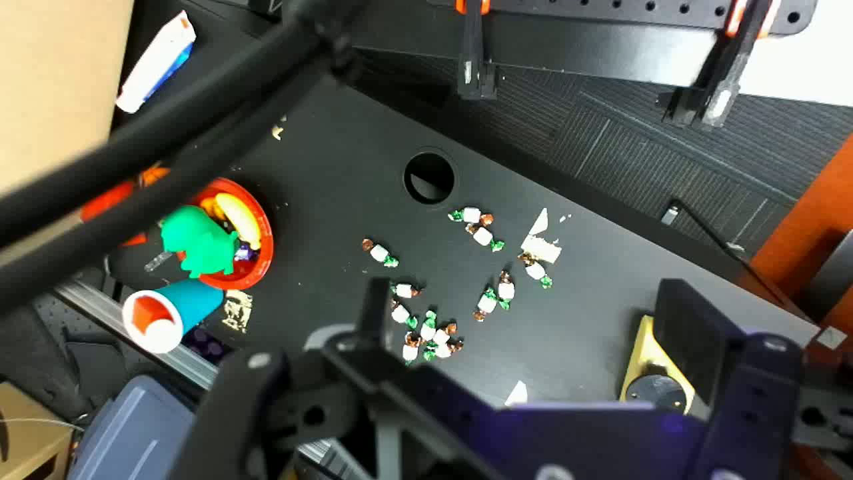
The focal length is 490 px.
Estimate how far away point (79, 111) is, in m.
0.710
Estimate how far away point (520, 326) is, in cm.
71.1
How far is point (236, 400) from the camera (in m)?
0.094
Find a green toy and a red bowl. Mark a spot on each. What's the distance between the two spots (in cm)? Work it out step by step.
Green toy: at (194, 235), depth: about 67.5 cm
Red bowl: at (250, 271), depth: about 74.0 cm
Gap in the image plane: about 7.5 cm
Depth gap = 74.0 - 67.5 = 6.5 cm
Distance = sqrt(gap in the image plane^2 + depth gap^2) = sqrt(7.5^2 + 6.5^2) = 9.9 cm
